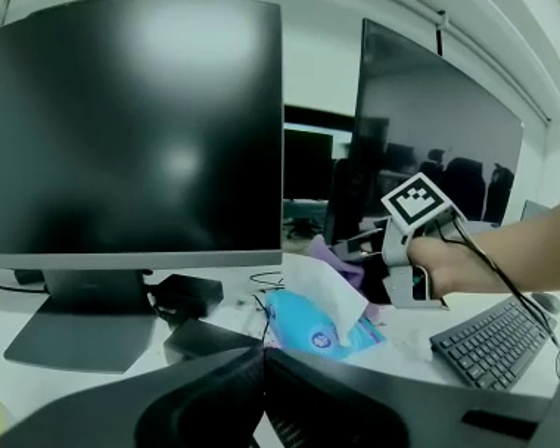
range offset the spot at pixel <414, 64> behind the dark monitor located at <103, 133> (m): 0.124
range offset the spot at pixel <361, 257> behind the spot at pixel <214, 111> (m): 0.098
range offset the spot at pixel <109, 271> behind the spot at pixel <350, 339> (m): 0.055
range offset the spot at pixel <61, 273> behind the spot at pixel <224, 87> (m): 0.038
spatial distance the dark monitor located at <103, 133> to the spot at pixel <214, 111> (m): 0.115
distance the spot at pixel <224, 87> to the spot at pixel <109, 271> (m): 0.303
